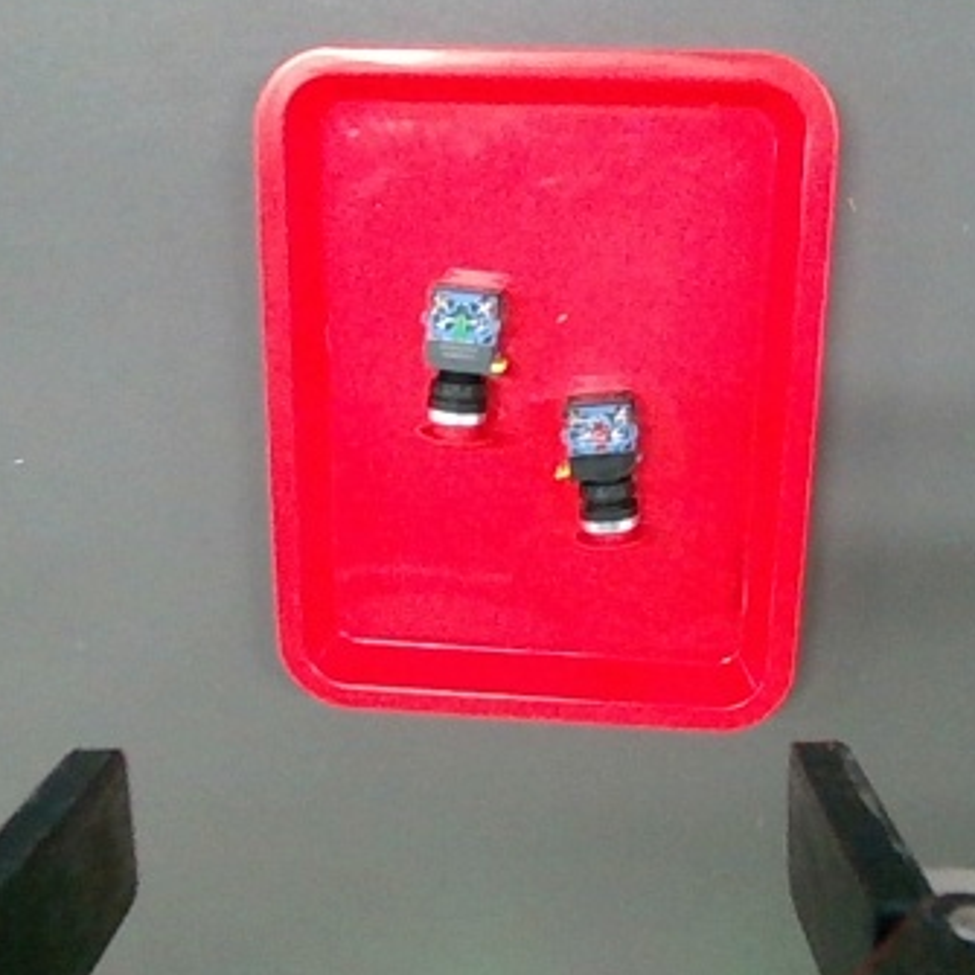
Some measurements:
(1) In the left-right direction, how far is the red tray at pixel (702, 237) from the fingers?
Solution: 9.0 centimetres to the right, more or less.
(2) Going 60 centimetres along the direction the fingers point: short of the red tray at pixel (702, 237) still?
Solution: No.
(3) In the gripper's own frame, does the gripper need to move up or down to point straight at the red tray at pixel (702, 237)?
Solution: It's up in the gripper's frame.
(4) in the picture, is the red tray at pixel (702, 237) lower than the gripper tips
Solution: No.
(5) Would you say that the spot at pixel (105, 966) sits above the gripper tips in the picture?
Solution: No.
